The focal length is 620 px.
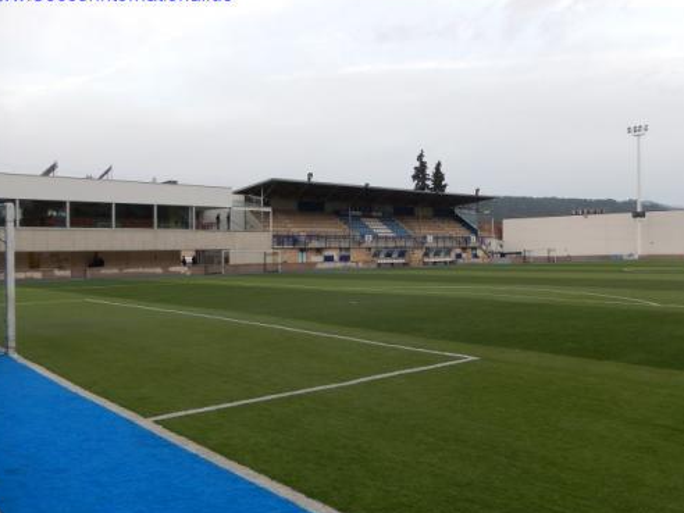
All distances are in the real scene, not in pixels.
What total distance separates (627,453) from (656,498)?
1.05 m

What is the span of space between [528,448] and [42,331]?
13032mm

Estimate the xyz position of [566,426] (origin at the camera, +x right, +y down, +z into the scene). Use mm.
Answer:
(2376, 1796, 6502)

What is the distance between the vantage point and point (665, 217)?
250 feet

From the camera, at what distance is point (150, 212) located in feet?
178

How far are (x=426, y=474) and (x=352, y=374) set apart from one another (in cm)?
430

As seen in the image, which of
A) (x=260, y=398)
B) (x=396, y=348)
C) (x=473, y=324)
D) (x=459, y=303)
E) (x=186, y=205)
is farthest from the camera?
(x=186, y=205)

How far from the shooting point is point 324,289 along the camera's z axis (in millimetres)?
28578

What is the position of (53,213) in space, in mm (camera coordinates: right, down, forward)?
(-22626, -3382, 48920)

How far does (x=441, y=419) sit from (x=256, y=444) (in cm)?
211

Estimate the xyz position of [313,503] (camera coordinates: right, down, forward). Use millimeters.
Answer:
(-209, 1815, 4547)

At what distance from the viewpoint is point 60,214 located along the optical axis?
49193 mm

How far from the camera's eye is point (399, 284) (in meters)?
32.1

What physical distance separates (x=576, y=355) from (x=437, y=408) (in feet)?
15.3

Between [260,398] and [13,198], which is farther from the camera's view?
[13,198]

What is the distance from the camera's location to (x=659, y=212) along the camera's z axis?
77666 millimetres

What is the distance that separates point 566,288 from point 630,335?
45.9 feet

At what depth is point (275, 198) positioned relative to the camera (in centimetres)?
7126

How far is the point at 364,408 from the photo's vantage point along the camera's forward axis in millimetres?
7354

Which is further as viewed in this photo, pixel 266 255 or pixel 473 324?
pixel 266 255

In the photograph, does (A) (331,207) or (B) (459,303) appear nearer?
(B) (459,303)

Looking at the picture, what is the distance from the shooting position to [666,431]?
6.26m

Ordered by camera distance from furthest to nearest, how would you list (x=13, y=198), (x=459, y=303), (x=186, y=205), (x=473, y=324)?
(x=186, y=205) → (x=13, y=198) → (x=459, y=303) → (x=473, y=324)
